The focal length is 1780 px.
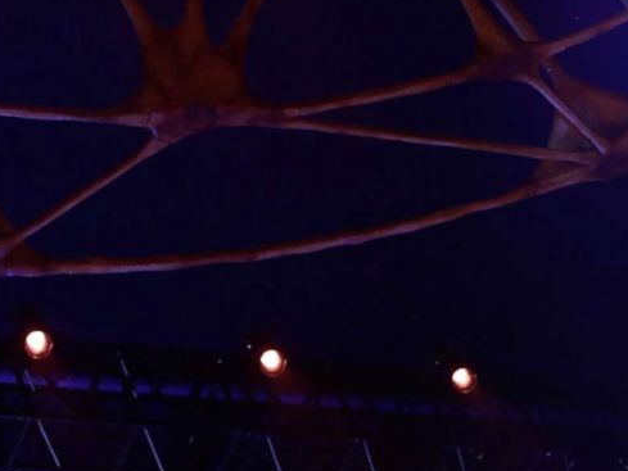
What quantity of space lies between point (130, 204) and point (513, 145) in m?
4.29

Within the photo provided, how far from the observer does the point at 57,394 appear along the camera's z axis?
12.1m

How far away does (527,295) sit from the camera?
570 inches

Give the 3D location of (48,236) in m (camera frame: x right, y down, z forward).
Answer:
(-2.01, 0.01, 13.51)

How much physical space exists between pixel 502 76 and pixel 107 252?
4653 mm

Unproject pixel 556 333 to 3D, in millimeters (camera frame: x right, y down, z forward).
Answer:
(2005, 806, 14650)

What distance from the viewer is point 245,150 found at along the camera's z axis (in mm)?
13460

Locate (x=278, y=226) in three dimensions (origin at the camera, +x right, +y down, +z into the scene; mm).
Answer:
(-279, -70, 13928)

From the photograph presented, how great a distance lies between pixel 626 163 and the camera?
398 inches

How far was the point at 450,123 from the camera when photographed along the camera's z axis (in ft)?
46.0

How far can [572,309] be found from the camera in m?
14.6

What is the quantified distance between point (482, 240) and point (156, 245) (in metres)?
2.59

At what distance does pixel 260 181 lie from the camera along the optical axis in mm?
13667

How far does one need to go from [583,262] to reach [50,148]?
4.48m

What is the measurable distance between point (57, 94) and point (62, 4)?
0.75 meters

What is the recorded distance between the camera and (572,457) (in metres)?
13.8

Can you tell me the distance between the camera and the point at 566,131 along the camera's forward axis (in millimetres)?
10364

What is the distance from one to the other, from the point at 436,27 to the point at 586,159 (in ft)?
12.4
